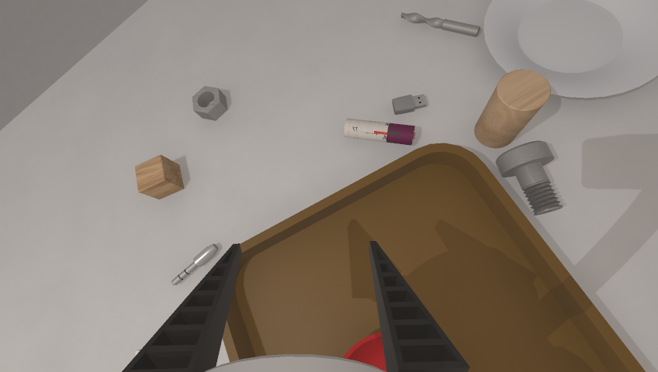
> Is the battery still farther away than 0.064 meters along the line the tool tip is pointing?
yes
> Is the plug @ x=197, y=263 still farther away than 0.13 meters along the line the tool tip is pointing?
no
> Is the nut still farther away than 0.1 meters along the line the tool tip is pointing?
yes
